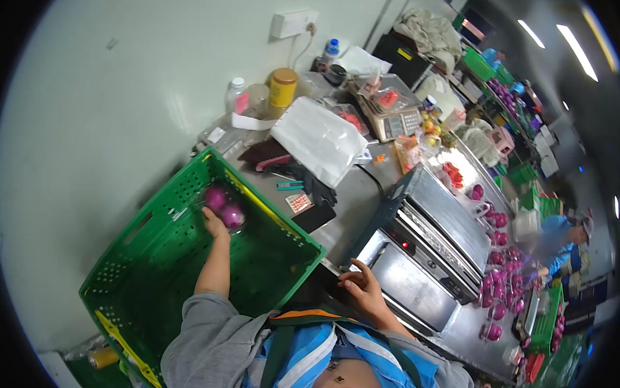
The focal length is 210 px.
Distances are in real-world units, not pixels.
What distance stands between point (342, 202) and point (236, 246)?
1.247ft

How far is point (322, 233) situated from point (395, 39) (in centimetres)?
168.2

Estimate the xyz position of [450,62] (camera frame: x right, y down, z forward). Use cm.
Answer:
(130.9, -123.9, 135.9)

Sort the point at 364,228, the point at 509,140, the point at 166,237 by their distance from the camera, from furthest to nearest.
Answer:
the point at 509,140 > the point at 364,228 > the point at 166,237

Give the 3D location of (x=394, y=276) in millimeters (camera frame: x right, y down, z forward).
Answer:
(247, 242, 550)

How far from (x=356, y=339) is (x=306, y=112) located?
0.615m

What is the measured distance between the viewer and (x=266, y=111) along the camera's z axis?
30.60 inches

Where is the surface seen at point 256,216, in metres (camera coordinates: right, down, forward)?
(-0.171, 0.070, 0.657)

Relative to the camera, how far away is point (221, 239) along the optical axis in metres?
0.503

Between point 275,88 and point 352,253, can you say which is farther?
point 275,88

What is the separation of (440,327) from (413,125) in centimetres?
92.9

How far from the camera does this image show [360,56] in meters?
1.095

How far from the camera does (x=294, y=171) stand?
0.692 metres

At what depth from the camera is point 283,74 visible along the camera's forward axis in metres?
0.727

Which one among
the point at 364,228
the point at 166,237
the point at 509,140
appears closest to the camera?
the point at 166,237

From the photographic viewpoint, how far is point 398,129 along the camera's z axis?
904 millimetres

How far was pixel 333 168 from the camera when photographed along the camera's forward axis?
0.681 m

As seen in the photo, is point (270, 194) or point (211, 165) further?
point (270, 194)

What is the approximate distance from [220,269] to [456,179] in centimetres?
111.6

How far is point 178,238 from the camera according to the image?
1.888 ft

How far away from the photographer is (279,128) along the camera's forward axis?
2.105ft

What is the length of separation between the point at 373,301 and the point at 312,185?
16.71 inches
